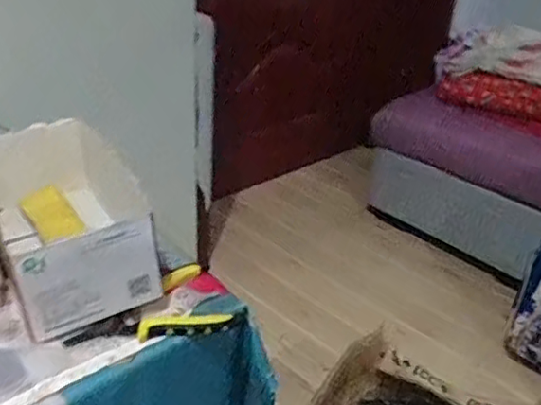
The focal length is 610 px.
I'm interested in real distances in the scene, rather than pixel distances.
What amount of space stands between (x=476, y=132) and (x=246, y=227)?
2.114 feet

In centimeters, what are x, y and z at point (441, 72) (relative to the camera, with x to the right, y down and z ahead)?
(46.6, -35.4, 163.7)

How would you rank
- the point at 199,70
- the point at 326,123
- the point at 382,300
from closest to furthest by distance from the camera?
1. the point at 199,70
2. the point at 382,300
3. the point at 326,123

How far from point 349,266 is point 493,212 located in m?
0.390

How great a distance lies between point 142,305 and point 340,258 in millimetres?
1073

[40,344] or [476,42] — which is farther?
[476,42]

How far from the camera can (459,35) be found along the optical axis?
5.622 ft

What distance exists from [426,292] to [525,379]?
1.080 feet

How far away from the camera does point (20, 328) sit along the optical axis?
0.556 meters

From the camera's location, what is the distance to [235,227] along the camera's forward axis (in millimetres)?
1545

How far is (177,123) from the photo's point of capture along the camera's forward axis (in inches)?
53.38

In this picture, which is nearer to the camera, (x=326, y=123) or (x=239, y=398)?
(x=239, y=398)

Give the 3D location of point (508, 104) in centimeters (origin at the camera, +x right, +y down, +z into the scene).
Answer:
(56.4, -23.3, 142.4)

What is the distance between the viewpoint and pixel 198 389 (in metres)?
0.643

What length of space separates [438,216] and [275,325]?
0.565 meters

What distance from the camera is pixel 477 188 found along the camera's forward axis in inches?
56.02

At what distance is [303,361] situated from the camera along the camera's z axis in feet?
4.230

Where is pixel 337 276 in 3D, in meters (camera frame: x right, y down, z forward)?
(0.171, 0.189, 1.538)

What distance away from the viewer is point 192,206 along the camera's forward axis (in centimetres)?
146.3

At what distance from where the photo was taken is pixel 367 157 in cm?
169.3

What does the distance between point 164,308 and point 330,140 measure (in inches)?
49.53

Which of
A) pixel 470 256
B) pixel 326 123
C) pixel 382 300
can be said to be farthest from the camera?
pixel 326 123

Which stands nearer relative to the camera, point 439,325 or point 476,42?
point 439,325
